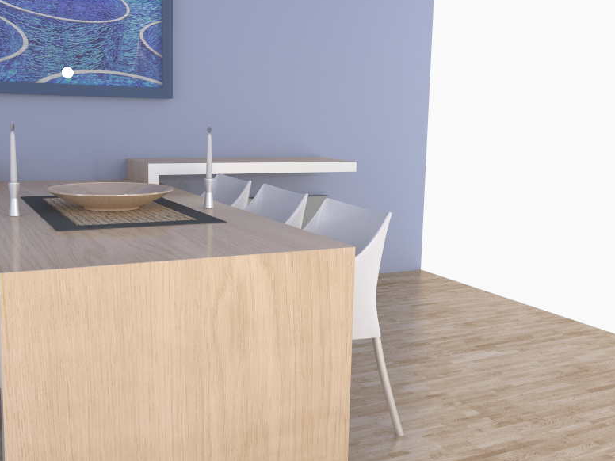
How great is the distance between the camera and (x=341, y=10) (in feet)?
15.1

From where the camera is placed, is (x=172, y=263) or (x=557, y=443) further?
(x=557, y=443)

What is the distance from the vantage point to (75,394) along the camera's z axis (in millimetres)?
1800

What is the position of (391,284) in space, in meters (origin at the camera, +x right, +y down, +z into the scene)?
(0.56, 0.36, 4.75)

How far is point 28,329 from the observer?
67.7 inches

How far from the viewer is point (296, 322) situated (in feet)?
6.82

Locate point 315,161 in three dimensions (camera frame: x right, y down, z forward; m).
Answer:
(0.04, -0.41, 4.16)

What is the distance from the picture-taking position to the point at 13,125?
2.51 m

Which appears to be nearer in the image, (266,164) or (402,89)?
(266,164)

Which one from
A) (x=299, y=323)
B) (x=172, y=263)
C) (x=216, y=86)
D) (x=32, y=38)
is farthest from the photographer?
(x=216, y=86)

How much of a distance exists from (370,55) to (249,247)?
3.02 meters

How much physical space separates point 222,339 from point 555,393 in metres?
1.63

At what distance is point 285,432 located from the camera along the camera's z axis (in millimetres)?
2120

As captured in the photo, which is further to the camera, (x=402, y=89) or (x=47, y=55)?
(x=402, y=89)

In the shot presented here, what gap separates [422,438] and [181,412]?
0.95 m

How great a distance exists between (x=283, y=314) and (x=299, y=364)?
6.6 inches

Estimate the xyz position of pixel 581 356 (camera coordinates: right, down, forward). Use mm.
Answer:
(1308, 599, 3416)

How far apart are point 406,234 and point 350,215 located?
253 centimetres

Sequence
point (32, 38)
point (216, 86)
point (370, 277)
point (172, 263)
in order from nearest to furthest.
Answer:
1. point (172, 263)
2. point (370, 277)
3. point (32, 38)
4. point (216, 86)

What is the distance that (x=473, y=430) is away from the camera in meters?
2.57

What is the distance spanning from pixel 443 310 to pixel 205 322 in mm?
2453

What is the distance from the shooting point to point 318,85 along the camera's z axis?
4617 mm

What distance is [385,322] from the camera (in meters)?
3.86
